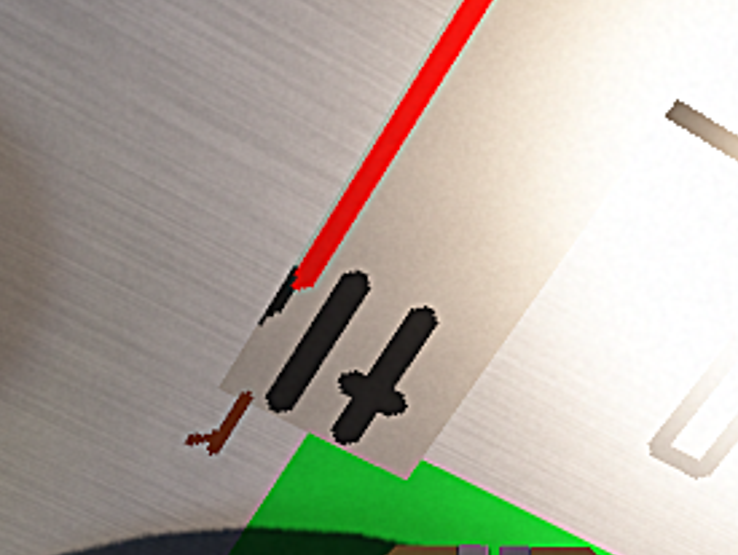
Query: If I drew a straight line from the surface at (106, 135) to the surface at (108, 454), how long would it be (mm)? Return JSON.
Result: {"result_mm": 60}
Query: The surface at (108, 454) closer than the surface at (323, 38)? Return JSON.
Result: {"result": false}
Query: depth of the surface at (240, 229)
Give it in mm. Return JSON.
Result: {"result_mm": 230}
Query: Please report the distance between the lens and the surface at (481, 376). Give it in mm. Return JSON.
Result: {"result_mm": 240}
